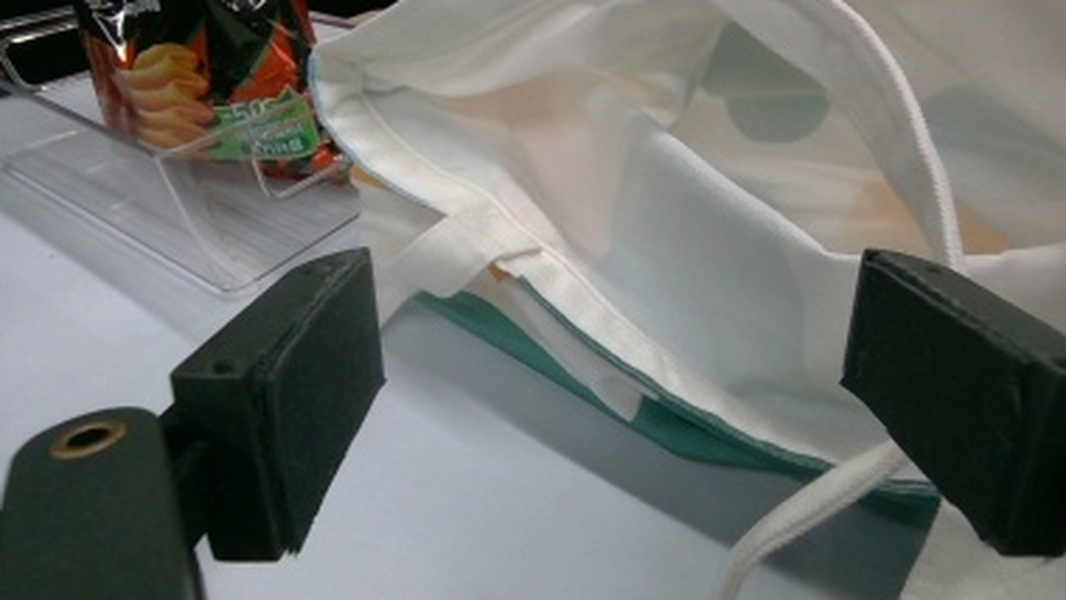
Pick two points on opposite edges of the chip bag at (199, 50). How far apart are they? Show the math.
Actual size ≈ 12.1 cm
Edges: (92, 67), (313, 32)
Apparent size = √((313 - 92)² + (67 - 32)²) = 224 px
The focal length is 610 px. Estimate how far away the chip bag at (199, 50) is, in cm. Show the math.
Depth = focal length × actual size / apparent size = 610 × 12.1 / 224 = 33.0 cm
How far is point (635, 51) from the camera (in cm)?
24.9
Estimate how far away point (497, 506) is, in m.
0.20
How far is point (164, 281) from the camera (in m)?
0.30
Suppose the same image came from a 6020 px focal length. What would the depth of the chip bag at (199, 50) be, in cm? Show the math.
Depth = focal length × actual size / apparent size = 6020 × 12.1 / 224 = 325.2 cm
